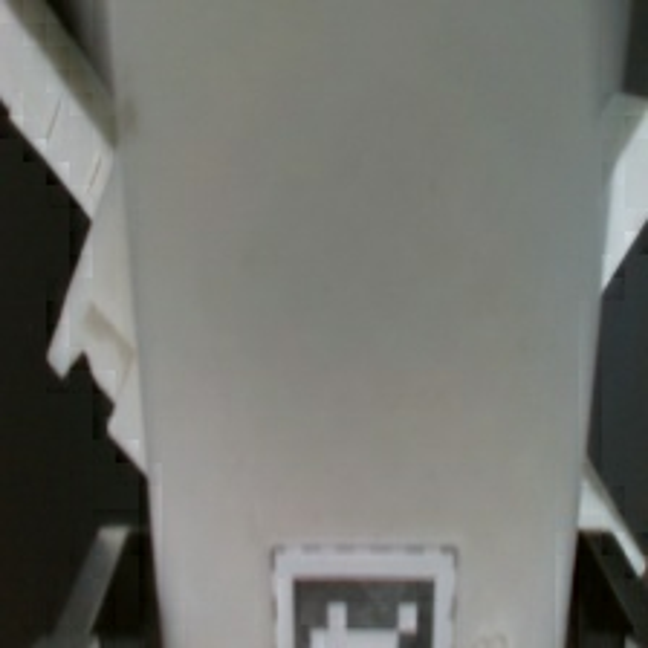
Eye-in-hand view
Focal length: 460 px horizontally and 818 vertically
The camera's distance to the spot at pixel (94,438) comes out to 9.9 in.
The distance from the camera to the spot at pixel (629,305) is 9.1 in.
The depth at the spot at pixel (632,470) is 9.8 in.
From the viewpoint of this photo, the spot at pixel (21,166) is 8.8 in away.
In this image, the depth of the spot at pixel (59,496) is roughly 10.1 in.
